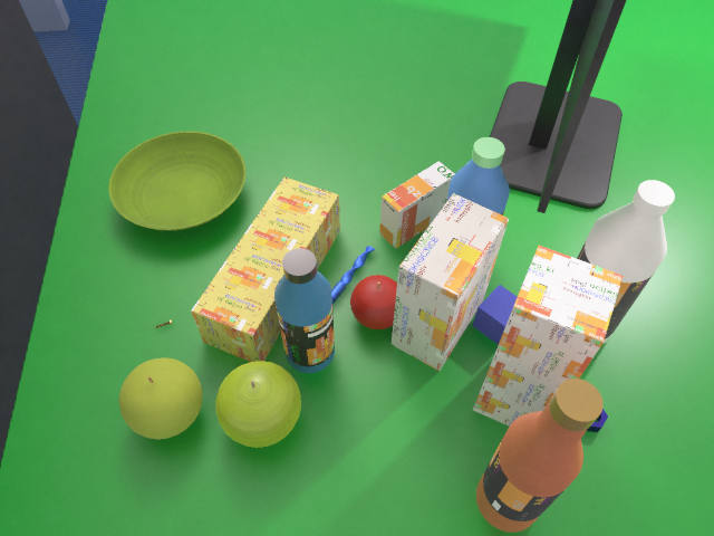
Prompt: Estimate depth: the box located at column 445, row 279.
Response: The box located at column 445, row 279 sits 556 millimeters from the camera.

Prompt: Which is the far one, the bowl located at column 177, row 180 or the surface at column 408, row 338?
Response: Ranking the bowl located at column 177, row 180 and the surface at column 408, row 338 by depth, the farther comes out as the bowl located at column 177, row 180.

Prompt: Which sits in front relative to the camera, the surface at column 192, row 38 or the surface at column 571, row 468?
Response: In the depth comparison of the surface at column 192, row 38 and the surface at column 571, row 468, the closer one is the surface at column 571, row 468.

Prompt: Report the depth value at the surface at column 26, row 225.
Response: The surface at column 26, row 225 appears at a camera distance of 1119 millimeters.

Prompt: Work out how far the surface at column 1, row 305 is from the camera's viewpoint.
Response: The range from the camera to the surface at column 1, row 305 is 1009 millimeters.

